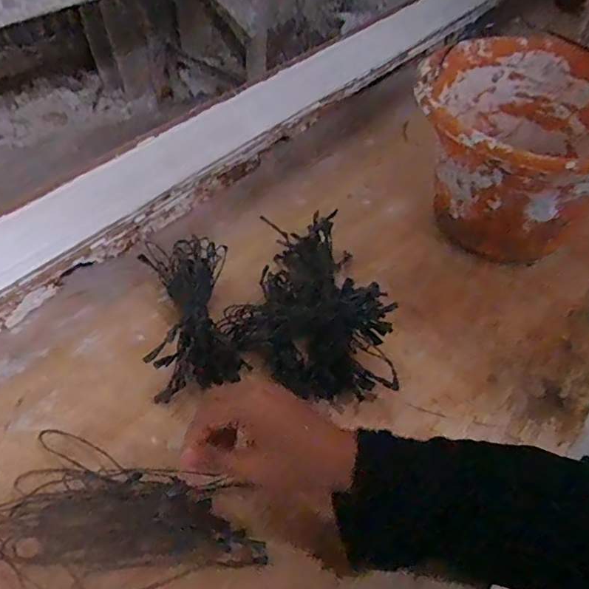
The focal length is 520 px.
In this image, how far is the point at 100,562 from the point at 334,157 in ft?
1.77

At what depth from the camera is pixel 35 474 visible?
0.41m

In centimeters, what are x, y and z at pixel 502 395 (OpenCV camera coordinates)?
(19.1, 9.3, 47.5)

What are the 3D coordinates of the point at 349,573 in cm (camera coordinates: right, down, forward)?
(4.0, 20.2, 37.0)

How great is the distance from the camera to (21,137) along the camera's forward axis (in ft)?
7.03

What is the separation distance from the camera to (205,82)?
233.2 centimetres

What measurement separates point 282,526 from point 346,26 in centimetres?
225.7

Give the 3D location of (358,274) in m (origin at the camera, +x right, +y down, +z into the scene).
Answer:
(0.069, -0.022, 0.567)

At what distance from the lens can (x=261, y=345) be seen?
484 millimetres

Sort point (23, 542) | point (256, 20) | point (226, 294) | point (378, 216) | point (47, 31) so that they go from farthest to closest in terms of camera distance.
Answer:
point (47, 31)
point (256, 20)
point (378, 216)
point (226, 294)
point (23, 542)

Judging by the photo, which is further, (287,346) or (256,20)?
(256,20)

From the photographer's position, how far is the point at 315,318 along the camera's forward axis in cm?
48.0

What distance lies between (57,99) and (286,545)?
241.3 centimetres

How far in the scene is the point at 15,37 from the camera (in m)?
2.12

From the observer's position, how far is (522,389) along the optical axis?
1.575 feet

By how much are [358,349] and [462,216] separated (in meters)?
0.20

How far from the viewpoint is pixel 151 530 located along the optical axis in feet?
1.23

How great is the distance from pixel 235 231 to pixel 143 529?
0.35m

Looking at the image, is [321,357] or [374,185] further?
[374,185]

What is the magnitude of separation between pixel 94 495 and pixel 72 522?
0.077 ft

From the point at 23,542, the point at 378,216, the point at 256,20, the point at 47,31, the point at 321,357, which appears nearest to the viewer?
the point at 23,542

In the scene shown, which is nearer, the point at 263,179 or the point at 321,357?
the point at 321,357

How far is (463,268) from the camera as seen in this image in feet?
1.88
